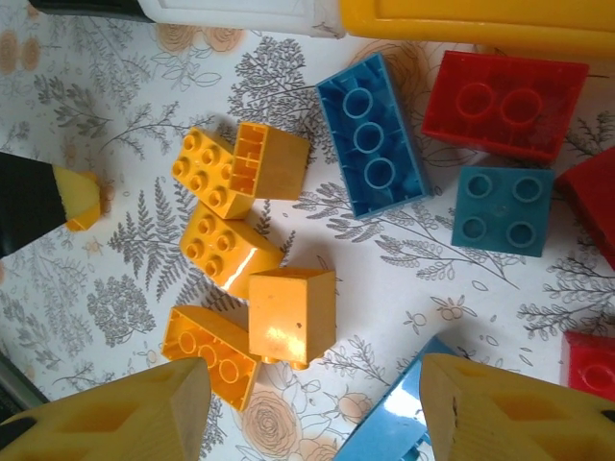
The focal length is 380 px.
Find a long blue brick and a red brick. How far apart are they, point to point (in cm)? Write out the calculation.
Long blue brick: at (384, 428), depth ~ 14.8 cm
Red brick: at (504, 101), depth ~ 13.4 cm
Difference in the image plane ~ 13.2 cm
Depth difference = 14.8 - 13.4 = 1.4 cm
Distance = sqrt(difference in the image plane**2 + depth difference**2) = sqrt(13.2**2 + 1.4**2) = 13.3 cm
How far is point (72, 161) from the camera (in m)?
0.29
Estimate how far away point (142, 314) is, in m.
0.26
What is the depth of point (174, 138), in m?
0.24
